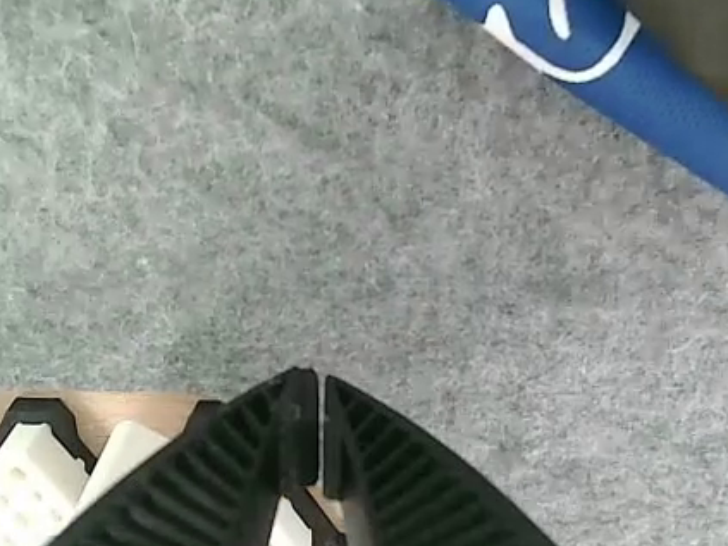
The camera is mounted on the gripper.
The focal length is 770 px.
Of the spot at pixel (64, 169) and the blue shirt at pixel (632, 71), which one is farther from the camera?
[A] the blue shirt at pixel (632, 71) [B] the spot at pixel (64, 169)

[B] the spot at pixel (64, 169)

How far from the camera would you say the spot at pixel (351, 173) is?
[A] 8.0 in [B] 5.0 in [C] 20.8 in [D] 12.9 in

[A] 8.0 in

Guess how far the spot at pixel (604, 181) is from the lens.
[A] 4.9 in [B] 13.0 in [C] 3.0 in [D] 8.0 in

[D] 8.0 in

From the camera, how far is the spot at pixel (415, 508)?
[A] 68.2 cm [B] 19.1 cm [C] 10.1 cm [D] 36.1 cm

[C] 10.1 cm

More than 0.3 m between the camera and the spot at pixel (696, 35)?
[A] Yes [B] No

[B] No

